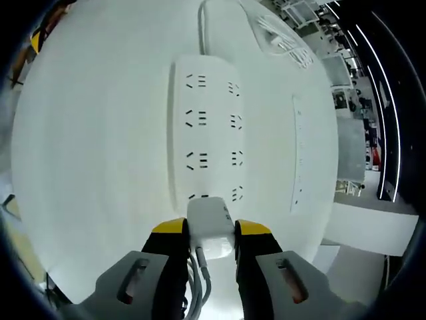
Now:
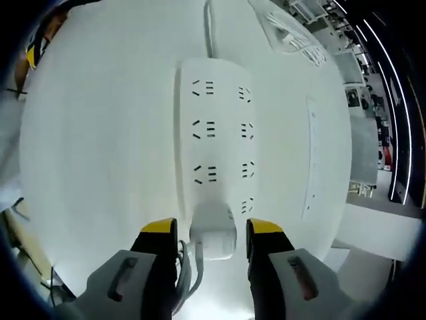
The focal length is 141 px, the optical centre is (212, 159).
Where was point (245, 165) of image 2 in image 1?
[234, 153]
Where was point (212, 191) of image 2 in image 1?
[203, 178]
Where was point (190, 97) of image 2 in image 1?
[184, 89]
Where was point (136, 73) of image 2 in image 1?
[133, 66]
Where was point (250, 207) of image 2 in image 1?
[240, 196]
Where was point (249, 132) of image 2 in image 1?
[238, 123]
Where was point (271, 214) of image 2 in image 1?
[260, 206]
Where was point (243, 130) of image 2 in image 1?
[233, 121]
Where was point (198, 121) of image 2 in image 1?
[191, 110]
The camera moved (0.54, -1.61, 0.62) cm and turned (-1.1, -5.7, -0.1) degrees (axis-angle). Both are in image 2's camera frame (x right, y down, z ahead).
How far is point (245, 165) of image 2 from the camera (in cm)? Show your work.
Match in image 1: (234, 153)
Lens distortion: small
Without the rotation = (234, 153) rotated by (1.1, 5.7, 0.1) degrees = (249, 150)
Shift in y = 150 − 165 = -15 px
Pixels from centre = 150 − 159 = -9 px
Depth = (focal length × move down − pixels from centre × move ahead) ÷ shift = (141 × (-1.61) − (-9) × 0.62) ÷ (-15) = (-227.01 − (-5.58)) ÷ (-15) = -221.43 ÷ (-15) = 14.8 cm
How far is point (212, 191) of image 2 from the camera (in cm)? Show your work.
Match in image 1: (203, 178)
Lens distortion: small
Without the rotation = (203, 178) rotated by (1.1, 5.7, 0.1) degrees = (217, 175)
Shift in y = 175 − 191 = -16 px
Pixels from centre = 175 − 159 = 16 px
Depth = (focal length × move down − pixels from centre × move ahead) ÷ shift = (141 × (-1.61) − 16 × 0.62) ÷ (-16) = (-227.01 − 9.92) ÷ (-16) = -236.93 ÷ (-16) = 14.8 cm
